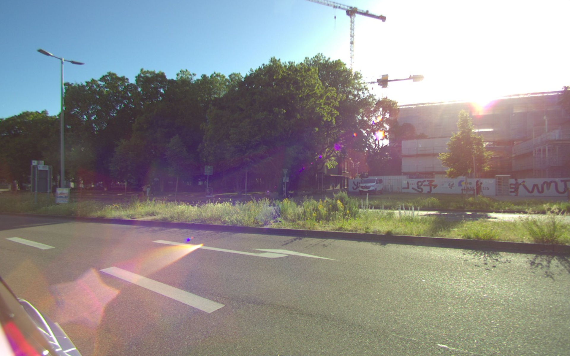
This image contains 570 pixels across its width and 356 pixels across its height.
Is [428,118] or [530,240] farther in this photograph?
[428,118]

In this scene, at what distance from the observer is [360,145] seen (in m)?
48.4

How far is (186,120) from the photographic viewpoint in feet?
143

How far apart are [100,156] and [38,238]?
43.1m

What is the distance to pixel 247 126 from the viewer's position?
2960 centimetres

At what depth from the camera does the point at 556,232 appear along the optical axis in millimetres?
5803

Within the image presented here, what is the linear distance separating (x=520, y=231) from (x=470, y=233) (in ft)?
5.31

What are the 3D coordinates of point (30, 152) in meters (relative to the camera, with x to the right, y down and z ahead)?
(-43.30, -4.06, 51.35)

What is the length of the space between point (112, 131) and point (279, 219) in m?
50.6

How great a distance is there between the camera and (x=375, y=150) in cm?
5328

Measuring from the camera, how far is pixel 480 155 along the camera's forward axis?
20124 mm

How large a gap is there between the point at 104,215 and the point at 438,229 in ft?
39.9

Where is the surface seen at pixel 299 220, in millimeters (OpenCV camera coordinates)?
(645, 1417, 9926)

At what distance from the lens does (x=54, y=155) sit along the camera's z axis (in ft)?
177

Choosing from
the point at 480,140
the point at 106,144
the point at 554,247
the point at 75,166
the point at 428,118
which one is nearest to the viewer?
the point at 554,247

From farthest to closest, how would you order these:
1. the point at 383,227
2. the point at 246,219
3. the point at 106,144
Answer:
the point at 106,144 > the point at 246,219 > the point at 383,227

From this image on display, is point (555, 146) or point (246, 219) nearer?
point (246, 219)

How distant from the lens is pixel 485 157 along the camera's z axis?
20098 millimetres

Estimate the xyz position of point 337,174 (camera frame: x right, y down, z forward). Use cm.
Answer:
(1459, -58, 7651)

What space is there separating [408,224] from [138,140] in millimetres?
42089

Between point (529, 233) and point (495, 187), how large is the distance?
35782 millimetres

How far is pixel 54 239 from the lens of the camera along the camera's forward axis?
8190 mm

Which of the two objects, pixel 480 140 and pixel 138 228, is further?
pixel 480 140
